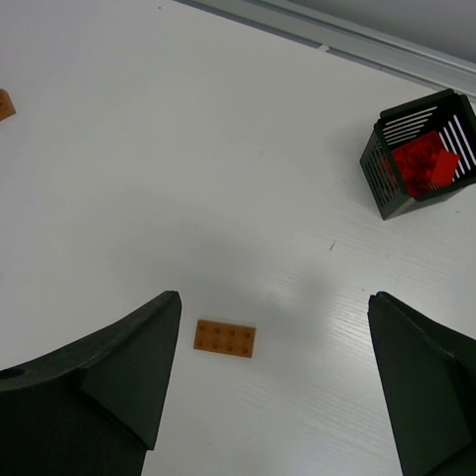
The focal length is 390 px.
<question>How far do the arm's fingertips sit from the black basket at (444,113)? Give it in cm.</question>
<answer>30.0 cm</answer>
